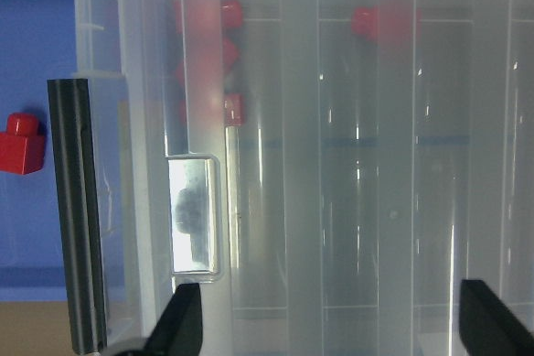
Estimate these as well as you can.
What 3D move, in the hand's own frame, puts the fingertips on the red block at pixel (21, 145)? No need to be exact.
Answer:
11 in to the left, 1 in up, 10 in forward
